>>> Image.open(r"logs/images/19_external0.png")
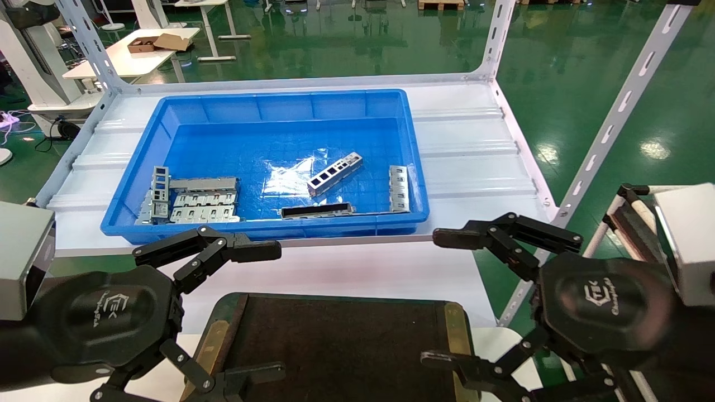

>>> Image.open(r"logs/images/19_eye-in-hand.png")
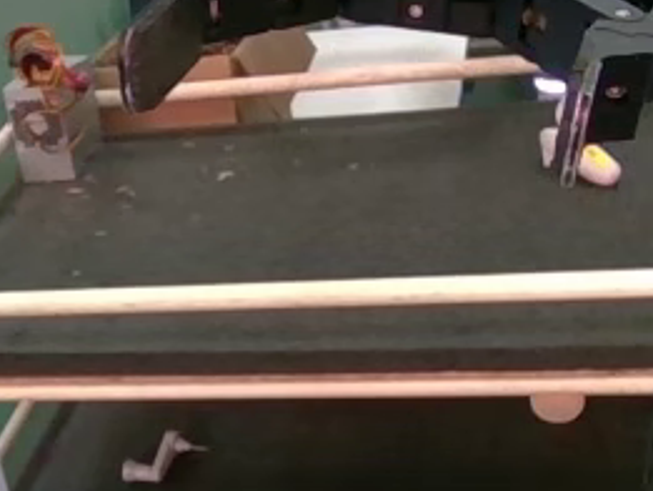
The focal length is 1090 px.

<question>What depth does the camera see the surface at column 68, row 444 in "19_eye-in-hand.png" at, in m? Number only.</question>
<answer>1.55</answer>
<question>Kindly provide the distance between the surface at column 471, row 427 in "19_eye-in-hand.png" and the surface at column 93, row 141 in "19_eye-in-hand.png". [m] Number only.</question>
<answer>0.71</answer>
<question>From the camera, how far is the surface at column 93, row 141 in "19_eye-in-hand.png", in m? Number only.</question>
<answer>1.67</answer>
